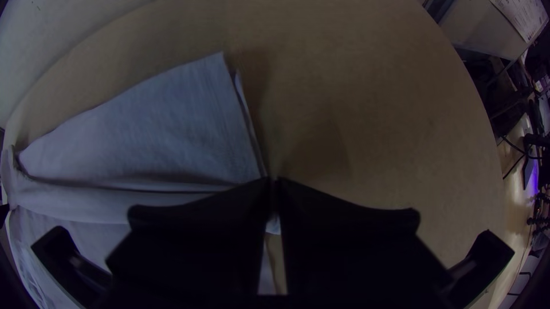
closest between point (372, 79) and point (181, 179) = point (181, 179)
distance between point (293, 37) and point (181, 179) = 14cm
depth reading for point (293, 37) = 16cm
closest between point (338, 36) and point (365, 140) = point (365, 140)
measured depth of point (303, 60) = 15cm
